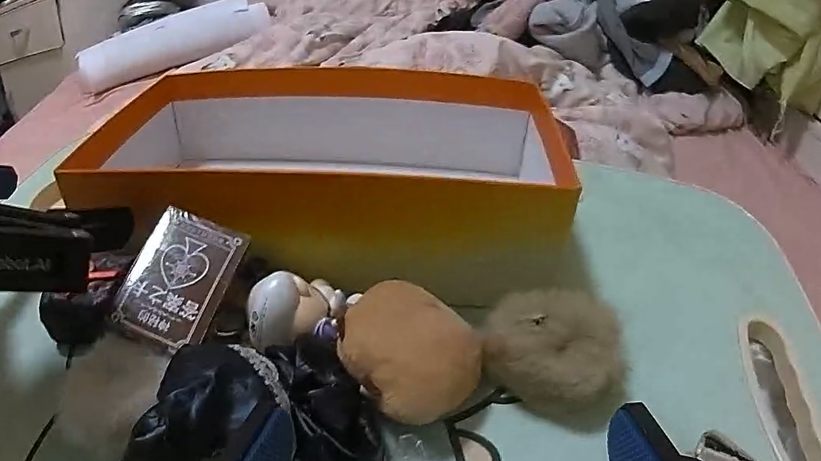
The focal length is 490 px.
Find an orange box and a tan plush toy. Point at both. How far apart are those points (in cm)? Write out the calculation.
Orange box: pixel (359, 177), depth ≈ 17.7 cm
Tan plush toy: pixel (408, 349), depth ≈ 16.3 cm
Difference across the image ≈ 6.5 cm
Depth difference = 17.7 - 16.3 = 1.4 cm
Straight-line distance = √(difference across the image² + depth difference²) = √(6.5² + 1.4²) = 6.6 cm
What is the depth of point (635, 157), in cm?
53.6
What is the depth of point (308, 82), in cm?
28.0
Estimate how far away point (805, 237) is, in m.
0.605
